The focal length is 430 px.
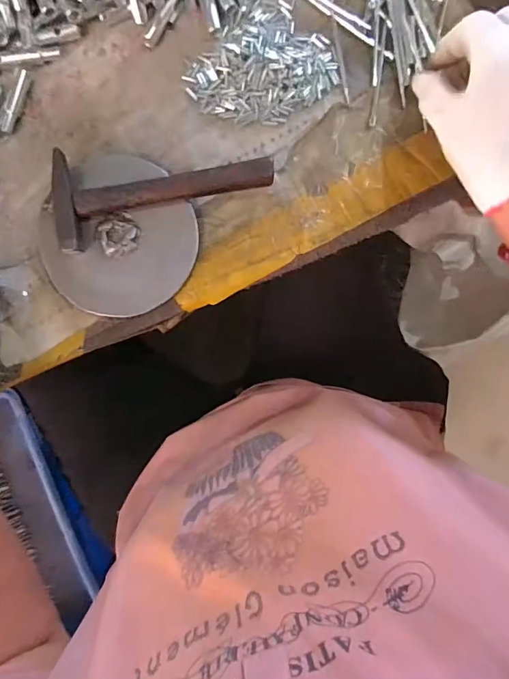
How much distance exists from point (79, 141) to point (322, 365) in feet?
1.090

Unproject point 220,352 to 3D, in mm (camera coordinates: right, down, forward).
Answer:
(-50, 19, 619)

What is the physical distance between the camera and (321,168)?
356 mm

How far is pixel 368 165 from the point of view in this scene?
35.3 centimetres

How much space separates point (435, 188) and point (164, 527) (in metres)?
0.347

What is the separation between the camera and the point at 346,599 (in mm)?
223

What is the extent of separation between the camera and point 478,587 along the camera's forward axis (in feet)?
0.644

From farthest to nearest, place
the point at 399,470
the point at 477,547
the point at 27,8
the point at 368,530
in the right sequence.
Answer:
the point at 27,8, the point at 399,470, the point at 368,530, the point at 477,547

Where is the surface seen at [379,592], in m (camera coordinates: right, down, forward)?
(0.064, 0.130, 0.219)

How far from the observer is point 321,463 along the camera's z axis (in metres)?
0.294

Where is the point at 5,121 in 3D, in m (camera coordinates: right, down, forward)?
(-0.200, -0.175, 0.341)

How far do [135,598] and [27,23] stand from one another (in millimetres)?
432

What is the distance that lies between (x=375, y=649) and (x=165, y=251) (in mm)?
290

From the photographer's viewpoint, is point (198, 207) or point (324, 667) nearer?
point (324, 667)

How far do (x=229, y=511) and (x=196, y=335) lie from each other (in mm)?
330

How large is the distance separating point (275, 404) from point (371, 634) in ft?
0.738

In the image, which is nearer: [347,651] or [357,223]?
[347,651]

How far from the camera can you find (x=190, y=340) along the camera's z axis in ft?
1.956

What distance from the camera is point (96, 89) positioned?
0.340 m

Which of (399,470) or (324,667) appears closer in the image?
(324,667)

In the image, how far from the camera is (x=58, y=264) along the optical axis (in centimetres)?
34.9

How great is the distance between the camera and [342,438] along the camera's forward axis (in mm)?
310

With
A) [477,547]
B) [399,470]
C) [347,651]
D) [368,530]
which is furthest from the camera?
[399,470]
